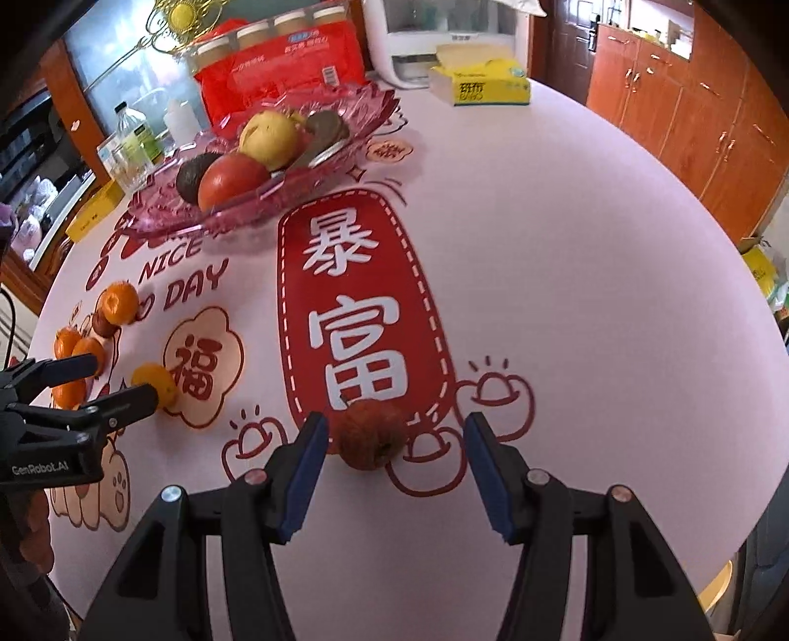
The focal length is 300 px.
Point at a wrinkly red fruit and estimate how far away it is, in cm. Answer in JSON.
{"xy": [371, 434], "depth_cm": 12.2}
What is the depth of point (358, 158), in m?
0.270
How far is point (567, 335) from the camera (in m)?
0.159
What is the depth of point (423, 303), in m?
0.177
